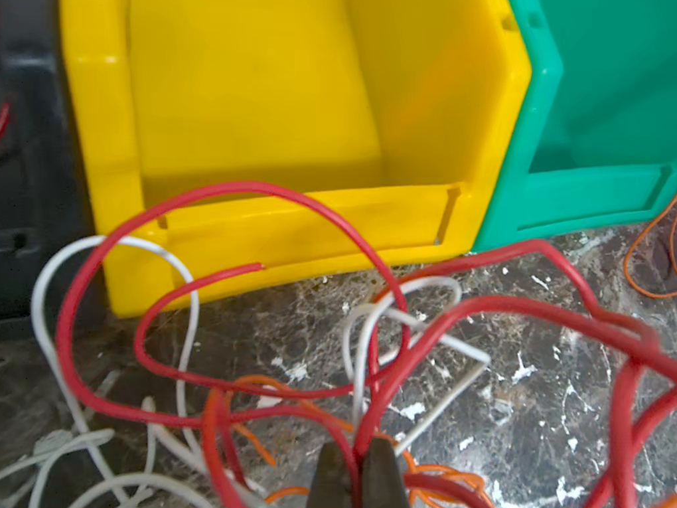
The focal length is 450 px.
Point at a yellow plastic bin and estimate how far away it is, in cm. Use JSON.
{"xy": [294, 41], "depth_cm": 19.8}
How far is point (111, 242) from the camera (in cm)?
9.2
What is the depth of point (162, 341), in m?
0.146
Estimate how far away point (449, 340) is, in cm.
18.0
